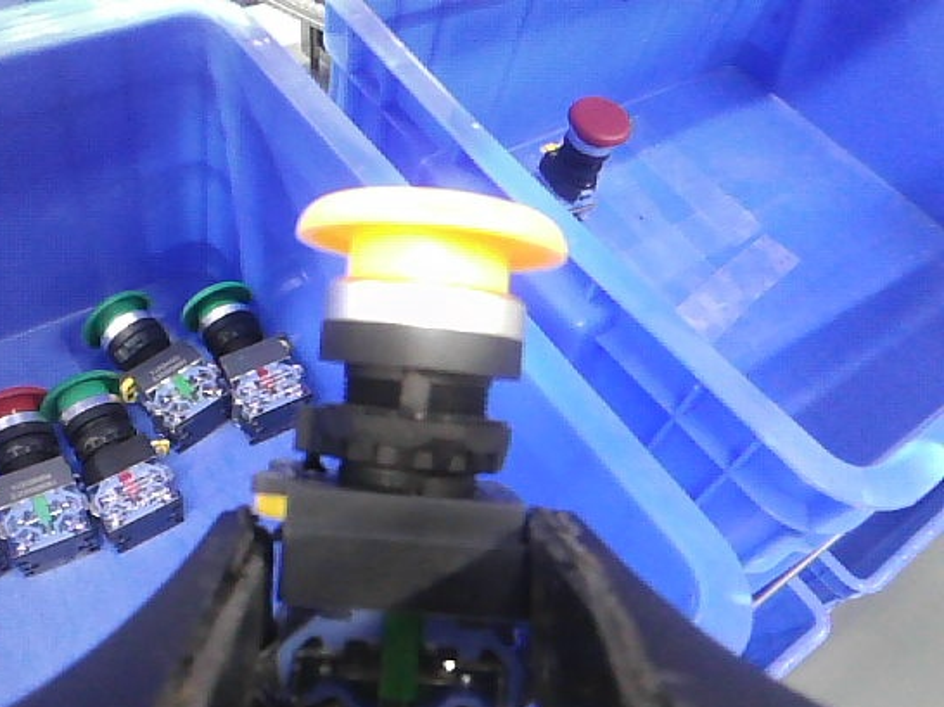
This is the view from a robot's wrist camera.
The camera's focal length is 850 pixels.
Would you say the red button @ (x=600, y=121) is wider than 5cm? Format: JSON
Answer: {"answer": false}
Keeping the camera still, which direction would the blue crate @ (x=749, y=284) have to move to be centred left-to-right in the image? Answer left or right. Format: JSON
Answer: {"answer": "left"}
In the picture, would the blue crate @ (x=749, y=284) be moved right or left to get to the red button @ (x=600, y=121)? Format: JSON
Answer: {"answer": "left"}
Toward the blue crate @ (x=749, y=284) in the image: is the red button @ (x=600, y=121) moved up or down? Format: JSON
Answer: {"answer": "down"}
